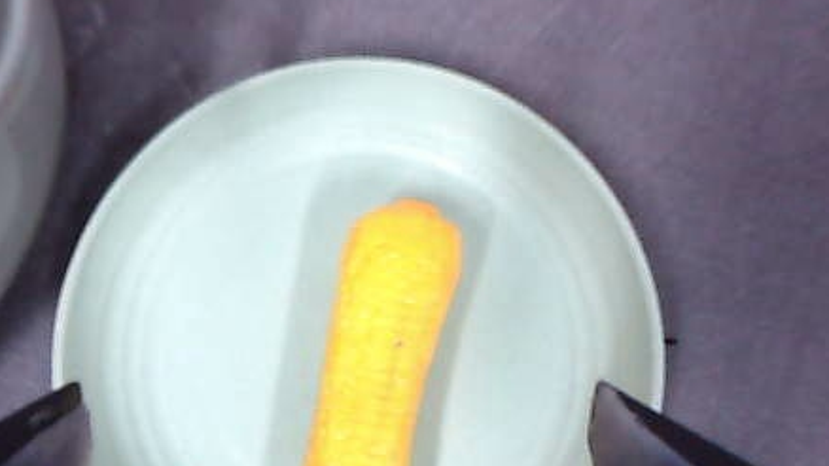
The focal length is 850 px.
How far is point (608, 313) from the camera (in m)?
0.290
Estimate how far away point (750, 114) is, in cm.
31.4
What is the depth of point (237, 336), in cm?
31.0
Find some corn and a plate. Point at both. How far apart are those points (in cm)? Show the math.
Corn: pixel (373, 404), depth ≈ 26.4 cm
Plate: pixel (194, 281), depth ≈ 31.5 cm
Gap in the image plane ≈ 7.4 cm
Depth gap = 31.5 − 26.4 = 5.1 cm
Straight-line distance = √(gap in the image plane² + depth gap²) = √(7.4² + 5.1²) = 9.0 cm
